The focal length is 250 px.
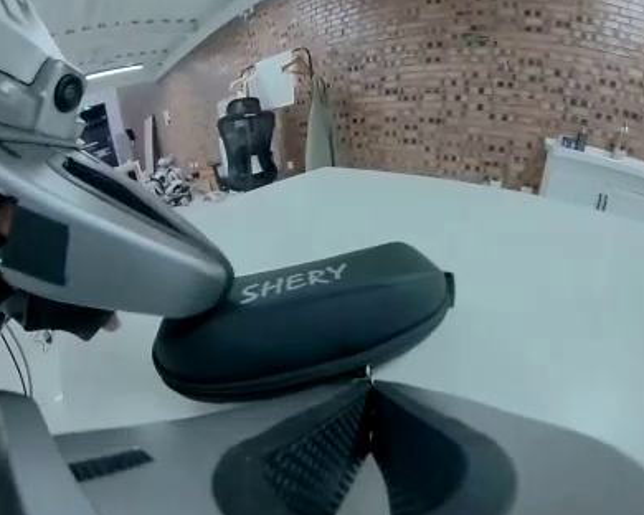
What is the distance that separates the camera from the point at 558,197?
0.996m

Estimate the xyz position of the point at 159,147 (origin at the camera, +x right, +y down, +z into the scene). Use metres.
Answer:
(-4.198, -2.736, 5.714)

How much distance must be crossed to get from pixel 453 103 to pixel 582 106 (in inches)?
35.75

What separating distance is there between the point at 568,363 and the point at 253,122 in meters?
2.275

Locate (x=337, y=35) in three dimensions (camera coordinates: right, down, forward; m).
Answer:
(0.062, -2.000, 1.834)

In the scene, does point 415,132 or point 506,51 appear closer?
point 506,51

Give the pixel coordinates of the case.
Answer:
(306,306)

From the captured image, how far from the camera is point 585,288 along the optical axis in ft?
0.486

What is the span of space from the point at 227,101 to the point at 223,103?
55 millimetres

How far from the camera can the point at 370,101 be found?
1.952 metres

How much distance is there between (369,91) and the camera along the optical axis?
1914mm

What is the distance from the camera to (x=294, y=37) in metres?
2.104

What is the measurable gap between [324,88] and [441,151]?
1.079 metres

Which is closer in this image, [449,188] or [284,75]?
[449,188]

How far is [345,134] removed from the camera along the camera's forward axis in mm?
2273

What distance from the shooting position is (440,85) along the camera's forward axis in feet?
4.980

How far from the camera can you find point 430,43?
1410 millimetres
